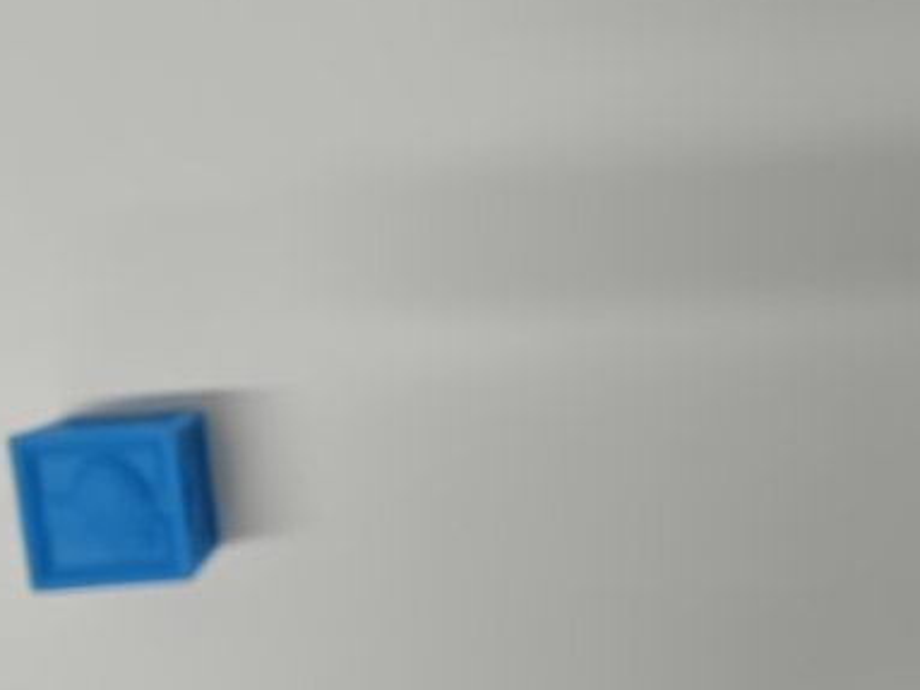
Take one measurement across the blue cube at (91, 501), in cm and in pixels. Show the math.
Physical size ≈ 6.6 cm
Edges: (18, 510), (211, 488)
Size in the image = √((211 − 18)² + (510 − 488)²) = 194 px
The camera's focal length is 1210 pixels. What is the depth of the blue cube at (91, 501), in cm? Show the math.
Distance from the camera = focal length × physical size / size in the image = 1210 × 6.6 / 194 = 41.2 cm
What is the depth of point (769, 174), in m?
0.43
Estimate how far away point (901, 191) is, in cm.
43.6
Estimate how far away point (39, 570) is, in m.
0.41
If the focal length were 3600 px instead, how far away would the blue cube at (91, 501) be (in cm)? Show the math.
Distance from the camera = focal length × physical size / size in the image = 3600 × 6.6 / 194 = 122.5 cm
